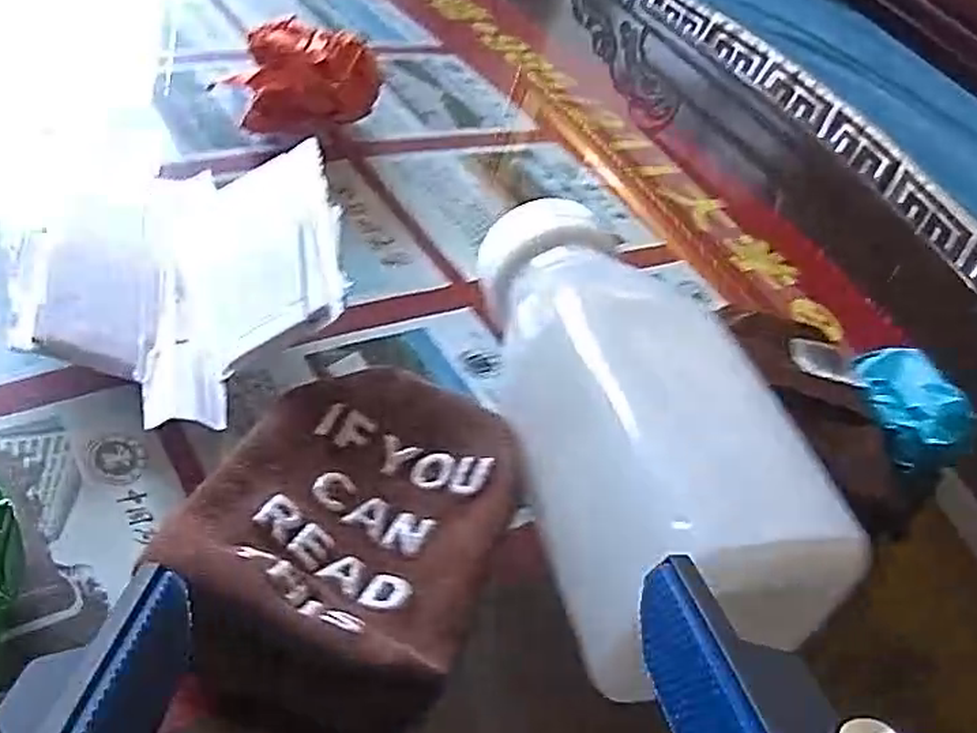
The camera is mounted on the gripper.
Input: Is the left half of the image free of the part of the crumpled teal paper at pixel column 917, row 408?
Output: yes
Input: Cutting the print down the middle and keeping only the right piece, would you still have most of the crumpled red paper at pixel column 309, row 75?
Output: no
